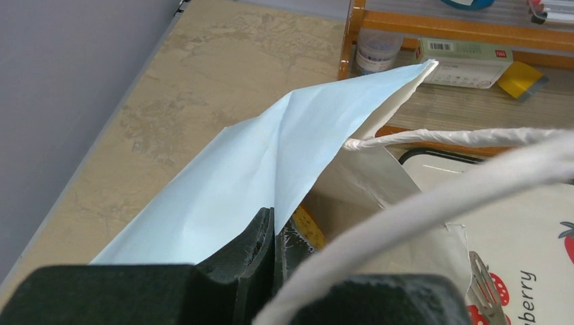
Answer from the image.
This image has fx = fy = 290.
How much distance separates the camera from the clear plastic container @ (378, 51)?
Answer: That's 38.1 cm.
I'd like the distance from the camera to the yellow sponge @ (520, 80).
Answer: About 39.5 cm from the camera.
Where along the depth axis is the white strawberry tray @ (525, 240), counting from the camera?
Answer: It's about 34.2 cm away.
